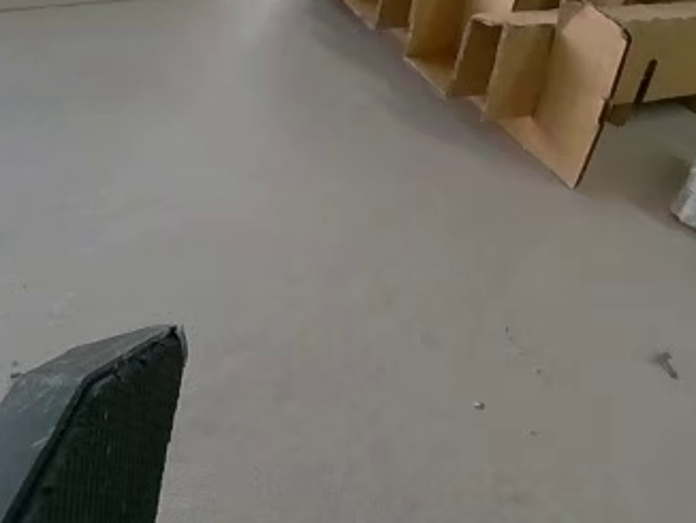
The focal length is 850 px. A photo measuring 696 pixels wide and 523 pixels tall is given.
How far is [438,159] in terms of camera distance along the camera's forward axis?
251 millimetres

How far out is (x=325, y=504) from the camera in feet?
0.49

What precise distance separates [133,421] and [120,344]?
0.01m

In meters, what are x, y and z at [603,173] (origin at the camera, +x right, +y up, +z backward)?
(0.080, 0.027, -0.263)

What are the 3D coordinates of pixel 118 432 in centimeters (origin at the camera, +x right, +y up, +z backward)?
(-2.2, -1.6, -8.0)

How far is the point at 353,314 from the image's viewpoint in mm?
189

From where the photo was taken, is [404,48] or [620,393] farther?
[404,48]

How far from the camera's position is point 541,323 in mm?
199

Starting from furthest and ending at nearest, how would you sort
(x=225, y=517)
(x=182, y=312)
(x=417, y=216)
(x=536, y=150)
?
(x=536, y=150) → (x=417, y=216) → (x=182, y=312) → (x=225, y=517)

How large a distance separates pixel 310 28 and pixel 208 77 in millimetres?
58

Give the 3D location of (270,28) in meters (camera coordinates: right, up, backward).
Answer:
(-0.027, 0.081, -0.298)

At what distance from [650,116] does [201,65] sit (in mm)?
160

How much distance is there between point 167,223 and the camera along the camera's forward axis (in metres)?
0.20

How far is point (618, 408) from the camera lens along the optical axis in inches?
7.12

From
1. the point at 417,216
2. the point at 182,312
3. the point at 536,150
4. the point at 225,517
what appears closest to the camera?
the point at 225,517

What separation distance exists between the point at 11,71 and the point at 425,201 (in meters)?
0.12

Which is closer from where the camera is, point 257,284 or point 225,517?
point 225,517

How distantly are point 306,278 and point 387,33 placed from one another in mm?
150

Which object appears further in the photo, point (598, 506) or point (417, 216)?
point (417, 216)

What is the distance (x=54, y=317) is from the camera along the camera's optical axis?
6.80 inches

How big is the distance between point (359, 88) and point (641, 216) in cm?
9.8

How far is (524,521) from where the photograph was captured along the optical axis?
0.502ft

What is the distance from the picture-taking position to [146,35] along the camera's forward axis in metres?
0.28
